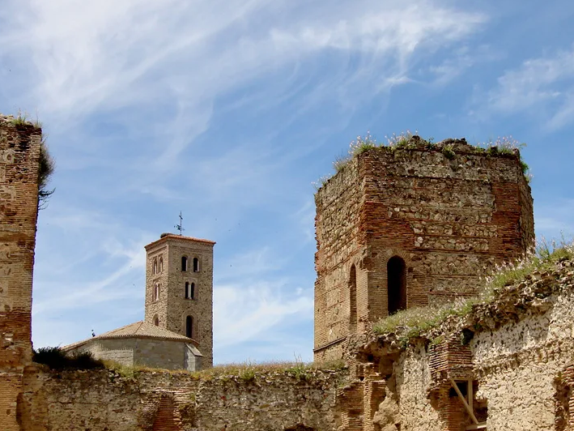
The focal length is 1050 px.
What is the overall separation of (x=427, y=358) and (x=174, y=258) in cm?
4970

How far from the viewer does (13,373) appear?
20.5 m

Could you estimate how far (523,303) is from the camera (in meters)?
15.6

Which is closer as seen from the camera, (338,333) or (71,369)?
(71,369)

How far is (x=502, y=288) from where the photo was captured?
16.3 meters

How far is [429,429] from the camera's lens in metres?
18.1

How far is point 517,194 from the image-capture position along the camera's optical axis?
964 inches

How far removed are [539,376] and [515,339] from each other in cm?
95

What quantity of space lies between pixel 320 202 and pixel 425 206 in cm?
362

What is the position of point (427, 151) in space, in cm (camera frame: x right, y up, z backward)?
(326, 148, -2442)

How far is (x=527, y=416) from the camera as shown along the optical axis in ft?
49.9

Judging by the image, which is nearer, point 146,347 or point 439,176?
point 439,176

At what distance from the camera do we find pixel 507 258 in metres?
24.0

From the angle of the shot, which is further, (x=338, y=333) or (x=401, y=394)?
(x=338, y=333)

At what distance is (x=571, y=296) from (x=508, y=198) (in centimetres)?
994

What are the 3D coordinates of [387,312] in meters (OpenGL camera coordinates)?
(2.27, -2.19, -23.72)

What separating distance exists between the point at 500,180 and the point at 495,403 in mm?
9168

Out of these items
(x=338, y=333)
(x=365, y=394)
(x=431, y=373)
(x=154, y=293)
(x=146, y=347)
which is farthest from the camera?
(x=154, y=293)

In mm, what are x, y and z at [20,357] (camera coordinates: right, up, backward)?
(-5178, -2769, -20740)

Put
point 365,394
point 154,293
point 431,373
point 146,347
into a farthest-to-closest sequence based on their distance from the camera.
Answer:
1. point 154,293
2. point 146,347
3. point 365,394
4. point 431,373

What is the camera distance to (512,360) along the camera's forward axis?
15.9 m

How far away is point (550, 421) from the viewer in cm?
1456

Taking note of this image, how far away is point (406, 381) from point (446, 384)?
2.32 m
